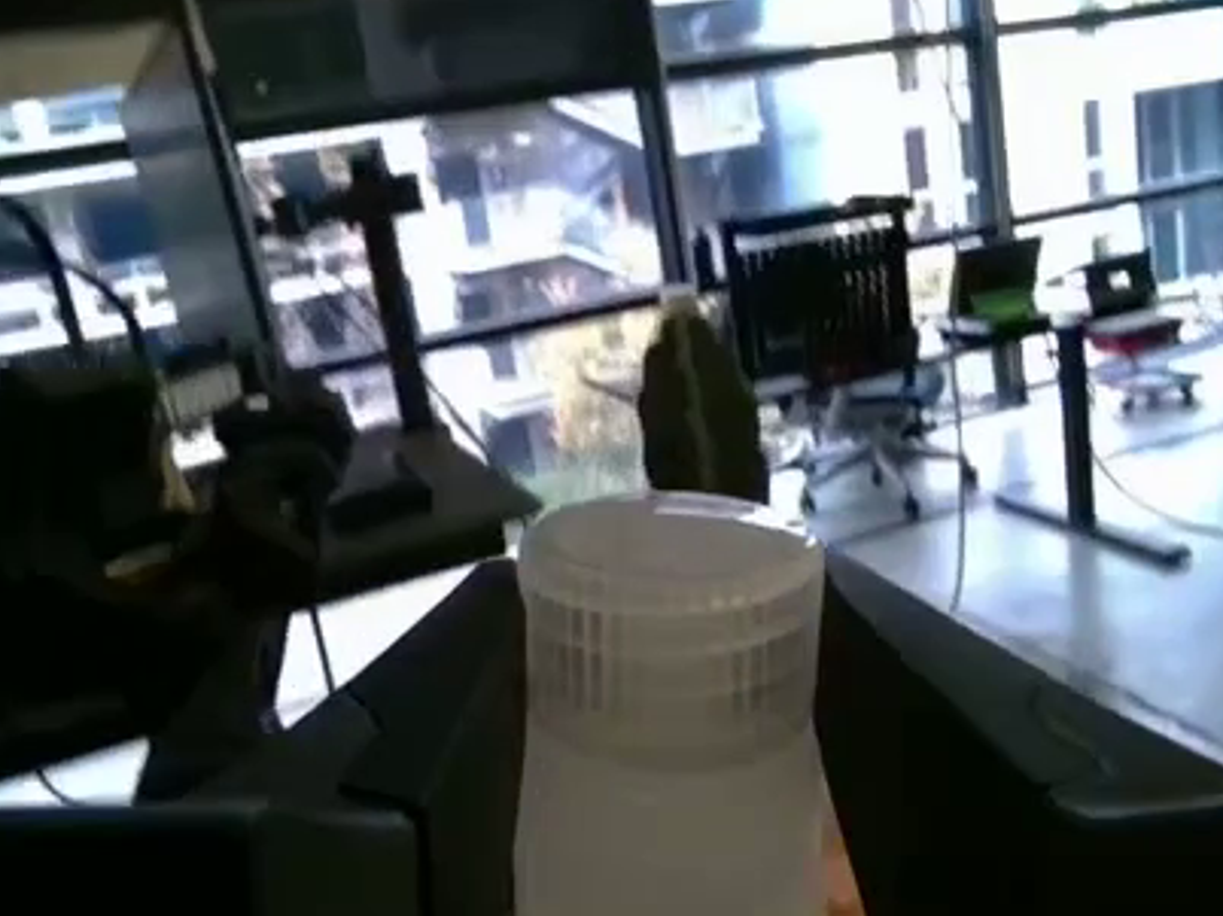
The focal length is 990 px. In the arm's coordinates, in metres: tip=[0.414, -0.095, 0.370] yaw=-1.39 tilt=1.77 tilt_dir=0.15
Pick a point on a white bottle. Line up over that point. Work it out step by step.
White bottle: at (670, 689)
Spot straight below the gripper: (673, 599)
Error right in the picture ~ -0.002 m
Error up in the picture ~ -0.019 m
Picture right, in the arm's axes = (cos(yaw), sin(yaw)) = (cos(-1.39), sin(-1.39)) = (0.180, -0.984)
Picture up, in the arm's axes = (-sin(yaw), cos(yaw)) = (0.984, 0.180)
Move = error right * picture right + error up * picture up = -0.002 * (0.180, -0.984) + (-0.019) * (0.984, 0.180) = (-0.019, -0.001) m
New position = tip + move = (0.414, -0.095) + (-0.019, -0.001) = (0.395, -0.096) m
Length of the move = sqrt((-0.019)**2 + (-0.001)**2) = 0.019 m
Lined up already (within 0.02 m)? 0.019 < 0.02, so yes
